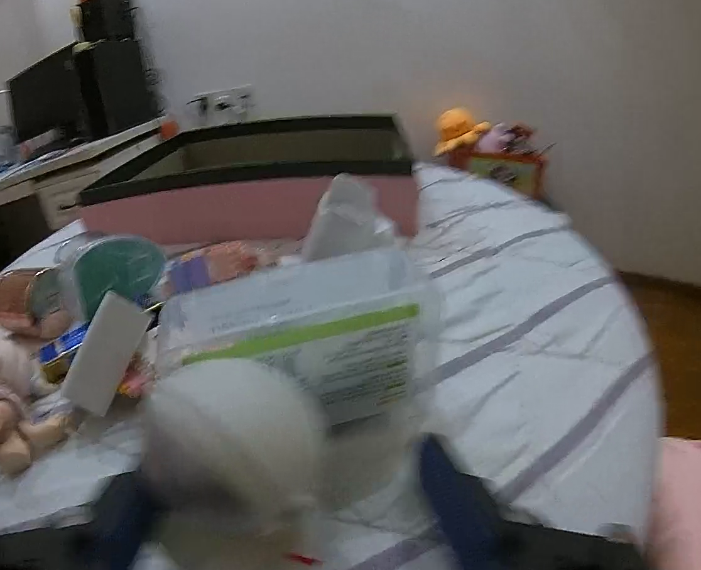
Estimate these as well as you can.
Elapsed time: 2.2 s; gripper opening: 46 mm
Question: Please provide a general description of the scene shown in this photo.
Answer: The photo shows a bed-like surface with a pale striped cover, on which an open box with pink sides, a clear plastic container and various small items are placed. A blurred, rounded white object is near the camera between the dark gripper fingers. A desk with dark equipment stands on the left, and plain pale walls form the background.

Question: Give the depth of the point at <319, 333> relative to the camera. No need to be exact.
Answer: roughly 11 cm

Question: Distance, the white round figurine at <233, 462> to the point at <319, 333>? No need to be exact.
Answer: roughly 5 cm

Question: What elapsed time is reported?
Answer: The reported elapsed time is 2.2 s.

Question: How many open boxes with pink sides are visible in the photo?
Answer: There is one open box with pink sides.

